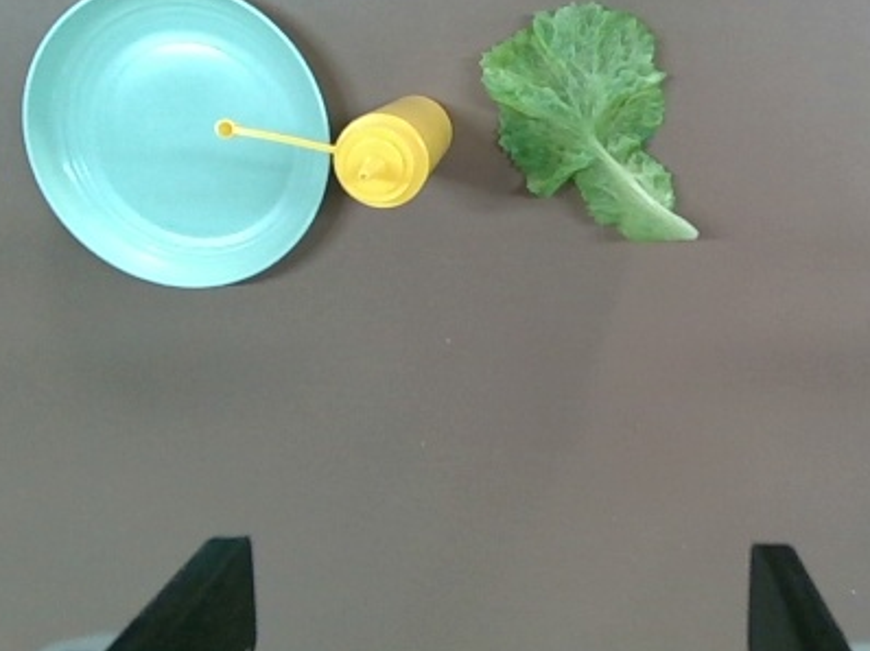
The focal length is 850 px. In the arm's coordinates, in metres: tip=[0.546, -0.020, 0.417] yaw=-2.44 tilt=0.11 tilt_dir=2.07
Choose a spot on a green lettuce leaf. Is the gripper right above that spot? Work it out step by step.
Green lettuce leaf: pixel (571, 81)
Going straight down, the gripper lands at: (556, 207)
Offset right in the image ≈ 0.011 m
Offset up in the image ≈ 0.083 m
Image right, in the arm's axes = (cos(yaw), sin(yaw)) = (cos(-2.44), sin(-2.44)) = (-0.764, -0.645)
Image up, in the arm's axes = (-sin(yaw), cos(yaw)) = (0.645, -0.764)
Move = offset right * image right + offset up * image up = 0.011 * (-0.764, -0.645) + 0.083 * (0.645, -0.764) = (0.045, -0.071) m
Goal = tip + move = (0.546, -0.020) + (0.045, -0.071) = (0.591, -0.091) m
Distance to move = sqrt(0.045^2 + (-0.071)^2) = 0.084 m
Lined up (within 0.02 m)? 0.084 >= 0.02, so no
